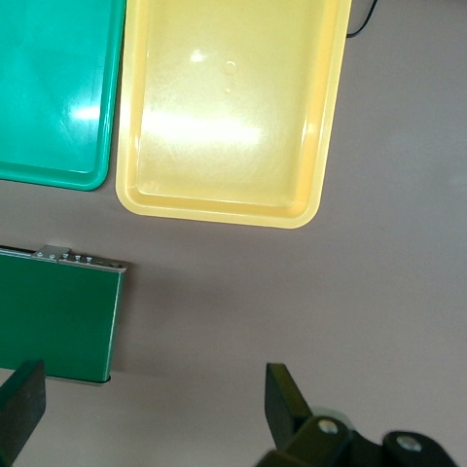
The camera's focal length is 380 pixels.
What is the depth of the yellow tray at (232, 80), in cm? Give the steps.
Actual span ≈ 26.2 cm
Opposite edges: (121, 99), (331, 115)
Span in pixels = √((331 - 121)² + (115 - 99)²) = 211 px
Depth = focal length × actual span / span in pixels = 380 × 26.2 / 211 = 47.2 cm
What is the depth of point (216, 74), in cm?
48.1
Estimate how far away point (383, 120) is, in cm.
49.6
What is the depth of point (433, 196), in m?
0.516
